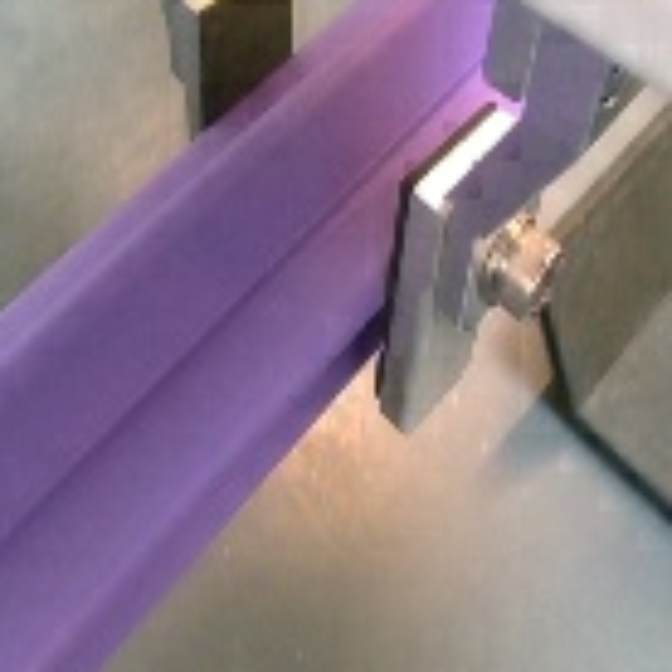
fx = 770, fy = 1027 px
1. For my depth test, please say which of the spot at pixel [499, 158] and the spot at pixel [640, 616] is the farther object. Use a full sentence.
Checking the spot at pixel [499, 158] against the spot at pixel [640, 616], the farther from the camera turns out to be the spot at pixel [640, 616].
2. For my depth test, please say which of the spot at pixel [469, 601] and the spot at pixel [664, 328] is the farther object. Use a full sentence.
Checking the spot at pixel [469, 601] against the spot at pixel [664, 328], the farther from the camera turns out to be the spot at pixel [664, 328].
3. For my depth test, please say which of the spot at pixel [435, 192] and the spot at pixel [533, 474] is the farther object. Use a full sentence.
Checking the spot at pixel [435, 192] against the spot at pixel [533, 474], the farther from the camera turns out to be the spot at pixel [533, 474].
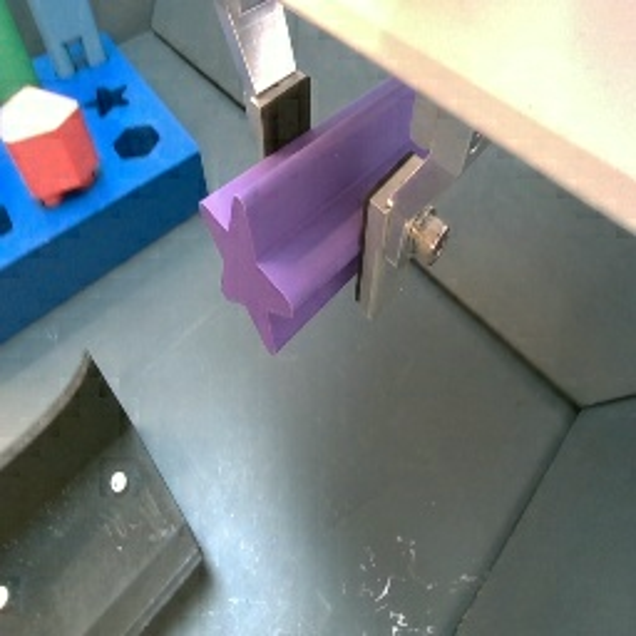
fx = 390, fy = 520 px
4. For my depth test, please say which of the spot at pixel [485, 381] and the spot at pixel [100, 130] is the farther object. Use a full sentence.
Checking the spot at pixel [485, 381] against the spot at pixel [100, 130], the farther from the camera turns out to be the spot at pixel [100, 130].
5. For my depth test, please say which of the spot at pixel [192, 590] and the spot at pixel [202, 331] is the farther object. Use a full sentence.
Checking the spot at pixel [192, 590] against the spot at pixel [202, 331], the farther from the camera turns out to be the spot at pixel [202, 331].
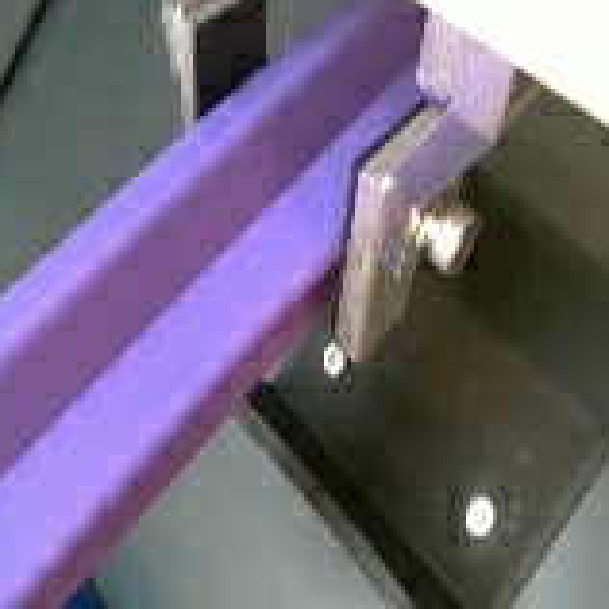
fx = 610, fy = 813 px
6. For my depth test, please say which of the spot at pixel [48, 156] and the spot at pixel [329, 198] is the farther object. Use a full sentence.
Checking the spot at pixel [48, 156] against the spot at pixel [329, 198], the farther from the camera turns out to be the spot at pixel [48, 156].
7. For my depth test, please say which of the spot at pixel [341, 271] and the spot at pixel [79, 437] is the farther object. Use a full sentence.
Checking the spot at pixel [341, 271] against the spot at pixel [79, 437], the farther from the camera turns out to be the spot at pixel [341, 271].
